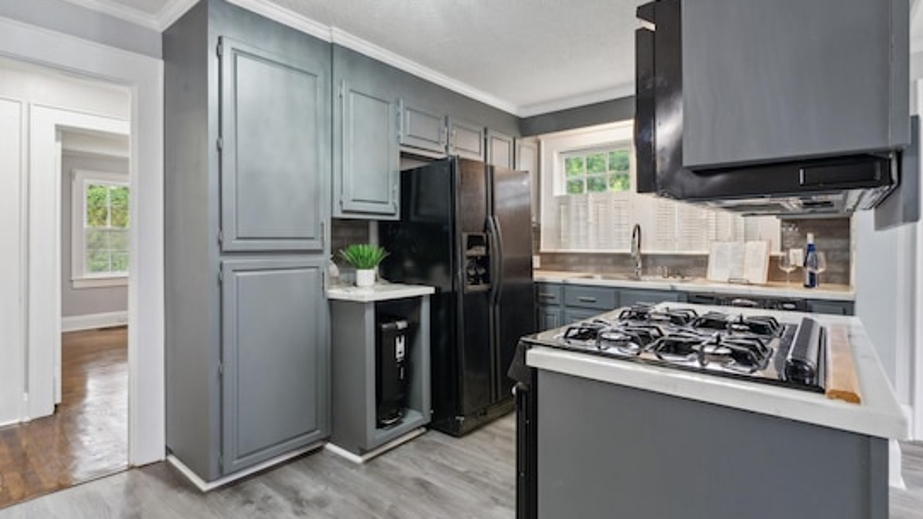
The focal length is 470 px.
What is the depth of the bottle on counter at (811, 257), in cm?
303.8
